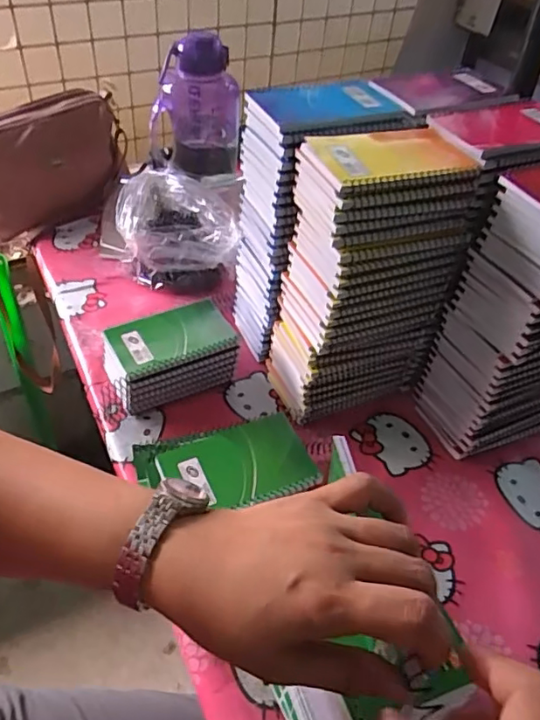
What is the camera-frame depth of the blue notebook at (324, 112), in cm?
53.8
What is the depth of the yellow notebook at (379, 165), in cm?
47.8
